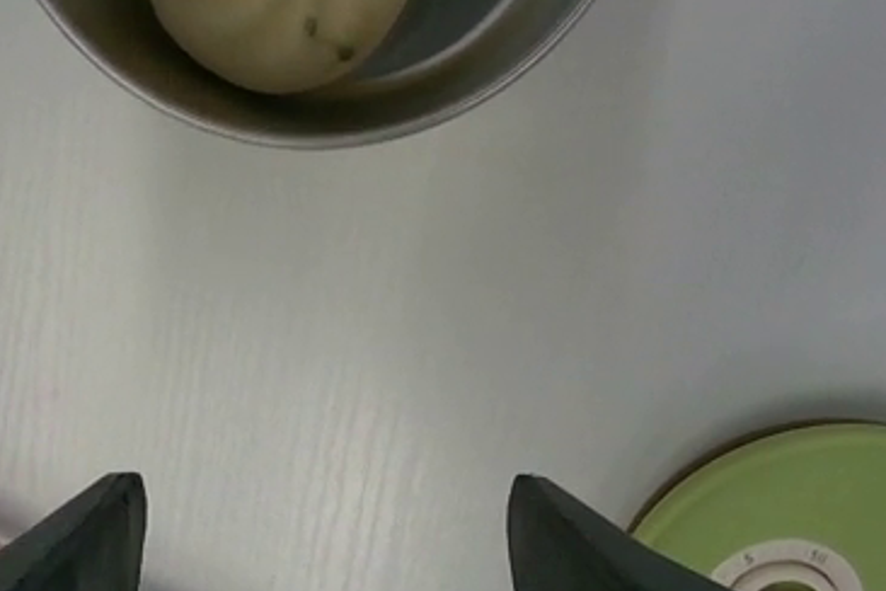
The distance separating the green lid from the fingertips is 6.6 in.
